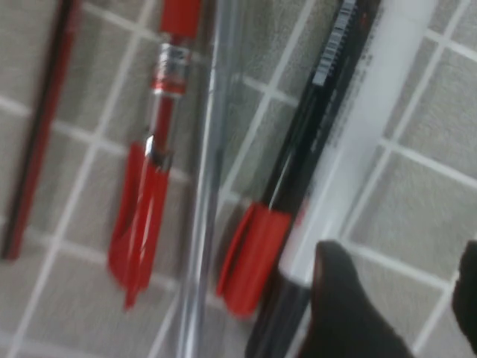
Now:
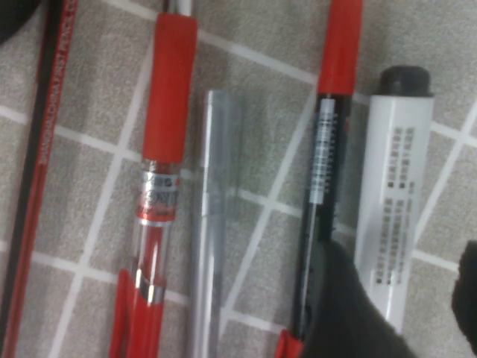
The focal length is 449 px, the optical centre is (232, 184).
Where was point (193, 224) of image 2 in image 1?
[200, 102]
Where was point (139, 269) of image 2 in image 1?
[149, 138]
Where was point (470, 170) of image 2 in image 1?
[450, 72]
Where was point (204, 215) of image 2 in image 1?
[211, 91]
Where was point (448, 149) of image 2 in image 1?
[431, 51]
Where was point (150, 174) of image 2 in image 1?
[166, 45]
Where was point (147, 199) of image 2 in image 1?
[162, 69]
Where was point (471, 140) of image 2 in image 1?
[451, 44]
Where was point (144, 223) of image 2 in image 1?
[158, 93]
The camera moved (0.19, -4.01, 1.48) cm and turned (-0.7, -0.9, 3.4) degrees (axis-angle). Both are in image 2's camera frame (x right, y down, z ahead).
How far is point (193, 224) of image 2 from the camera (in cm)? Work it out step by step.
Same point in image 1: (200, 102)
Lens distortion: small
With the camera's turn undone = (200, 102) rotated by (0.7, 0.9, -3.4) degrees = (202, 98)
Disparity in y = 98 - 224 = -126 px
Pixels from centre = 98 - 184 = -86 px
Depth = (focal length * move down - pixels from centre * move ahead) / disparity = (449 * (-4.01) - (-86) * 1.48) / (-126) = (-1800.49 - (-127.28)) / (-126) = -1673.21 / (-126) = 13.3 cm
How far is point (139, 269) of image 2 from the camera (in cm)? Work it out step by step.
Same point in image 1: (149, 138)
Lens distortion: small
With the camera's turn undone = (149, 138) rotated by (0.7, 0.9, -3.4) degrees = (153, 137)
Disparity in y = 137 - 269 = -132 px
Pixels from centre = 137 - 184 = -47 px
Depth = (focal length * move down - pixels from centre * move ahead) / disparity = (449 * (-4.01) - (-47) * 1.48) / (-132) = (-1800.49 - (-69.56)) / (-132) = -1730.93 / (-132) = 13.1 cm
